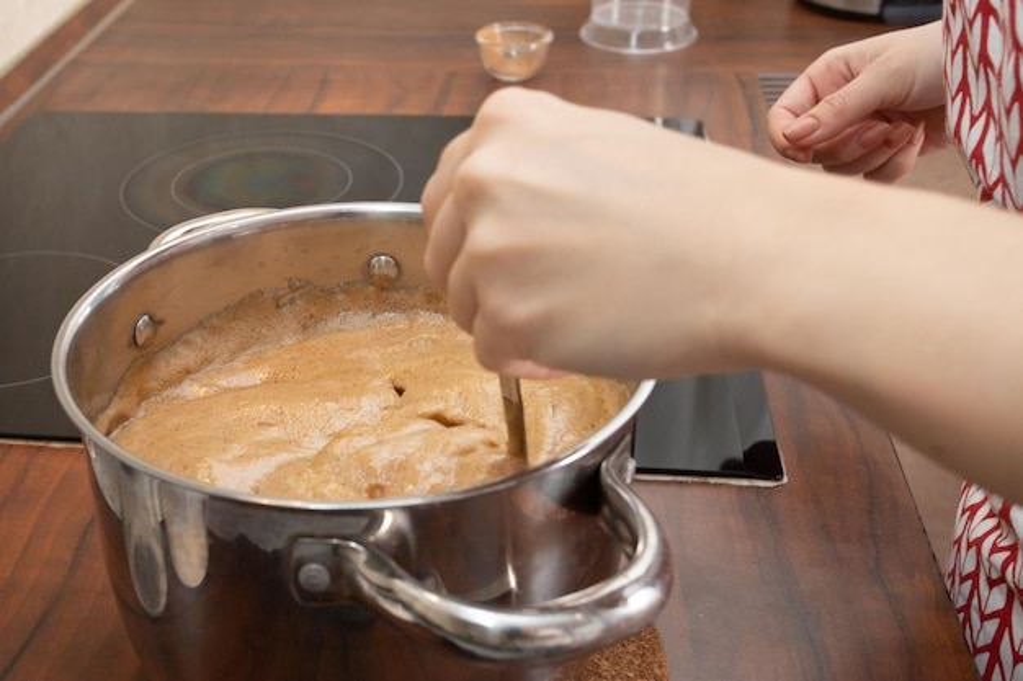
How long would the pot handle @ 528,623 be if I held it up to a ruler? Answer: approx. 12.8 centimeters
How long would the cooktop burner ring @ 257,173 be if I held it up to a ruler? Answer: approx. 18.8 centimeters
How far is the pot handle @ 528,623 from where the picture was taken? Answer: approx. 58.0 centimeters
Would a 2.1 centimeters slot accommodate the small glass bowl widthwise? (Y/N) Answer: N
